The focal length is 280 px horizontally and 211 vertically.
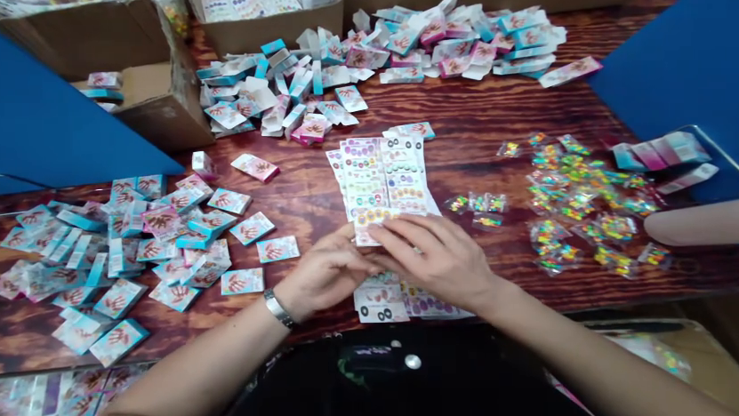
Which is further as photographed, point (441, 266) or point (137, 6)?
point (137, 6)

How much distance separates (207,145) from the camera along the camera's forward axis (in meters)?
0.458

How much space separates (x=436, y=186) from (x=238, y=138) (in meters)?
0.381

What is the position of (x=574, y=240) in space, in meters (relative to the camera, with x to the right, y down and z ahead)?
(0.311, 0.066, 0.503)

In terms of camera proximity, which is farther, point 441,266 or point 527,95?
point 527,95

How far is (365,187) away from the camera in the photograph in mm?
463

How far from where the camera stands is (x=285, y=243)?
409 millimetres

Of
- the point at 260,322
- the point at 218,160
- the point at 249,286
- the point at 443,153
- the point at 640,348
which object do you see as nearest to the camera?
the point at 260,322

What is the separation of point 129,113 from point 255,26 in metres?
0.323

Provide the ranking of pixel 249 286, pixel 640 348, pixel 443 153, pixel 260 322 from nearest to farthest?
pixel 260 322, pixel 249 286, pixel 443 153, pixel 640 348

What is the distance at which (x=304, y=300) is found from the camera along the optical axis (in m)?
0.277

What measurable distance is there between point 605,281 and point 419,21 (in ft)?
2.160

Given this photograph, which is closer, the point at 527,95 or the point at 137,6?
the point at 137,6

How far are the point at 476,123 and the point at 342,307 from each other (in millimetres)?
490

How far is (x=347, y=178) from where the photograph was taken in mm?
465

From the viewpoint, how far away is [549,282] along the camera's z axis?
464mm

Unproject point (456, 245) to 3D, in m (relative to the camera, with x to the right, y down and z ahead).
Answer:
(0.080, 0.047, 0.290)

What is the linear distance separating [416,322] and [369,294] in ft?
0.235

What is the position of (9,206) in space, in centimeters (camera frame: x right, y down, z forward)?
(-64.9, 0.0, 39.3)

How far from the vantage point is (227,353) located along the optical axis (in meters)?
0.244

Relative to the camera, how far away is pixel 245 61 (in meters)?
0.429

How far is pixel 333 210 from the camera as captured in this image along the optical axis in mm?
457

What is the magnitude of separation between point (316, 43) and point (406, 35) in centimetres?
17.4
